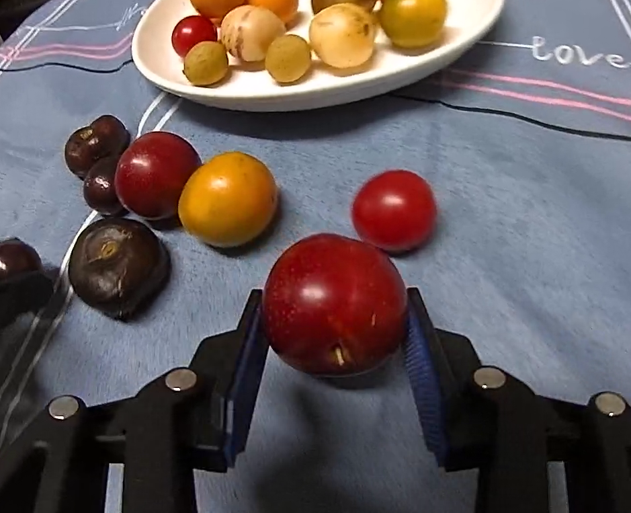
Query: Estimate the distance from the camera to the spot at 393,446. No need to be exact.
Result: Approximately 12 cm.
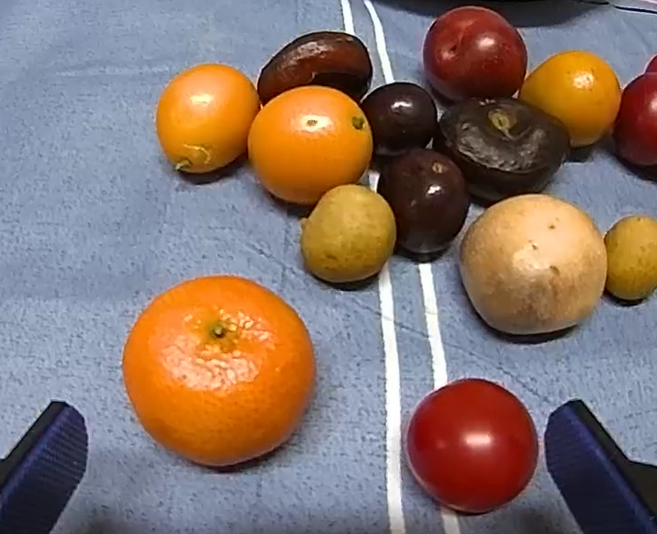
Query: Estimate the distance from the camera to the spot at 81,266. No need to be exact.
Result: Approximately 17 cm.
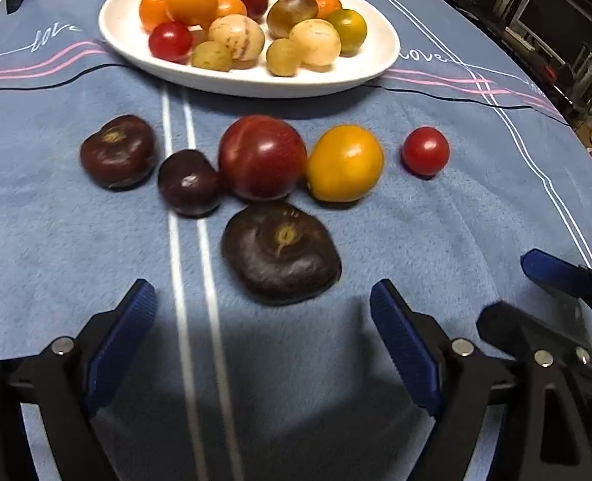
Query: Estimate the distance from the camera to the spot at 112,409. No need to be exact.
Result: Approximately 10 cm.
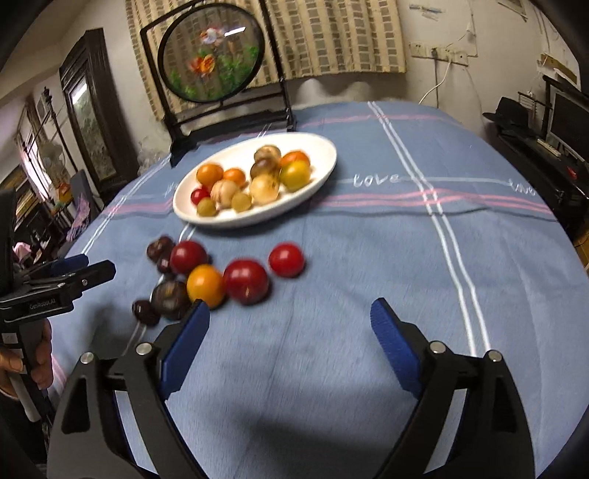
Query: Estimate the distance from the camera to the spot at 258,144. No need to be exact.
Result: Approximately 41 cm.
